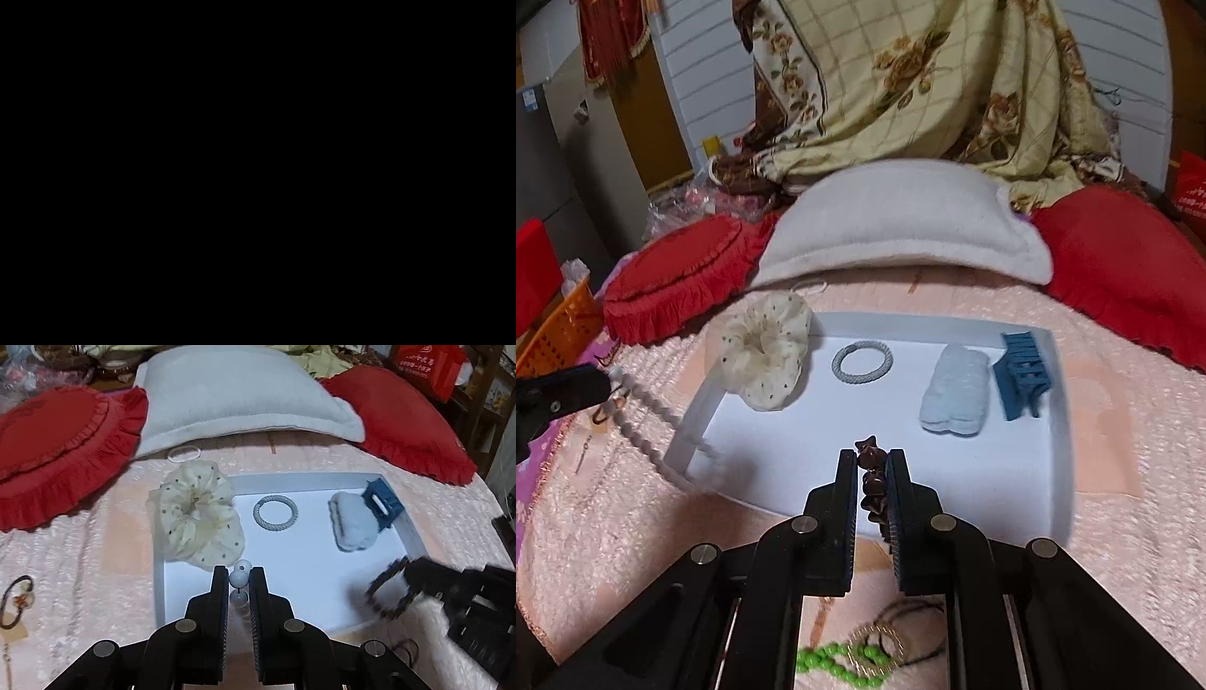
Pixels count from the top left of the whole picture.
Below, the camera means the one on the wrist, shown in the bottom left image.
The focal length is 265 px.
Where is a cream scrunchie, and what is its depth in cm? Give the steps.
Location: (197, 517)
Edges: (160, 527), (235, 507)
Size in pixels = sqrt((235 - 160)^2 + (527 - 507)^2) = 78 px
Physical size ≈ 8.7 cm
Distance from the camera = focal length * physical size / size in pixels = 265 * 8.7 / 78 = 29.6 cm
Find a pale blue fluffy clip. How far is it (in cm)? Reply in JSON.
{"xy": [352, 524], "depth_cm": 30.0}
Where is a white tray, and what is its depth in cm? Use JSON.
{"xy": [308, 575], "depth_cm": 29.2}
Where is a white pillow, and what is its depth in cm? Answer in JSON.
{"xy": [241, 394], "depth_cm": 37.9}
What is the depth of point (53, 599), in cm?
24.6
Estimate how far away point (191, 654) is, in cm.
7.1
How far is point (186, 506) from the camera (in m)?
0.289
